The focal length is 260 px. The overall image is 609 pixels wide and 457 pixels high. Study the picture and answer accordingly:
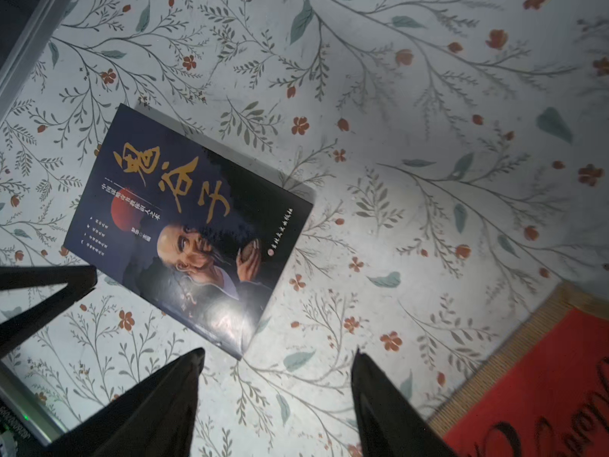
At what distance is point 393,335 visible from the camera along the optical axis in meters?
0.235

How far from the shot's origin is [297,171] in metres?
0.241

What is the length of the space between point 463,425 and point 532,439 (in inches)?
1.79

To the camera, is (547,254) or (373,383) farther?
(547,254)

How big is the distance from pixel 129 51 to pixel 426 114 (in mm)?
299

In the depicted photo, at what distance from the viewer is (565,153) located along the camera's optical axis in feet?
0.766

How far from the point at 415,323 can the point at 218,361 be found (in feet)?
0.603

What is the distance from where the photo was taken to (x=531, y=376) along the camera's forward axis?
222mm

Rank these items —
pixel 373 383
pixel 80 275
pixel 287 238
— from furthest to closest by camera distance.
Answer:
pixel 287 238
pixel 80 275
pixel 373 383

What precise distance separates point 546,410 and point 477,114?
8.83 inches

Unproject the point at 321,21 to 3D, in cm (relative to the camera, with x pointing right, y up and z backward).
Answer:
(1.4, 18.1, -24.0)

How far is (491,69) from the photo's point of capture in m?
0.235

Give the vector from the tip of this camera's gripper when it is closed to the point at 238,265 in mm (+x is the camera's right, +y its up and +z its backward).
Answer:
(-52, 18, -133)

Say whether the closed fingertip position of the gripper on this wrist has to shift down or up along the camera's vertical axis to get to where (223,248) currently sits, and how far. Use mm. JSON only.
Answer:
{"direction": "up", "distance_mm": 32}

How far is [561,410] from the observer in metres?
0.216

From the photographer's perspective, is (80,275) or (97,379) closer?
(80,275)

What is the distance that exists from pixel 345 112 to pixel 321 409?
0.253 meters

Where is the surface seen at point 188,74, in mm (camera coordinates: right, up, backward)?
(-117, 143, -244)

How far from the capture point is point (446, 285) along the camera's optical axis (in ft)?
0.770

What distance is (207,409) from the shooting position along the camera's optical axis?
0.240m

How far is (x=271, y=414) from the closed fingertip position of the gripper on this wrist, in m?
0.182

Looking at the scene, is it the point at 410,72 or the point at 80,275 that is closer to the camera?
the point at 80,275

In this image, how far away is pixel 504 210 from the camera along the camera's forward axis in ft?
0.768

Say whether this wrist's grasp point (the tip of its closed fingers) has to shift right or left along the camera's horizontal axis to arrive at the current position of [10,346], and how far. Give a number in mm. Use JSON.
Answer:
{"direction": "left", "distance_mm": 147}

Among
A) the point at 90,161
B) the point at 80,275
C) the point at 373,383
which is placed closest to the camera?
the point at 373,383

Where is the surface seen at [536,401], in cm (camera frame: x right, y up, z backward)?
(17.7, -12.4, -21.8)

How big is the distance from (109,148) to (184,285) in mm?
144
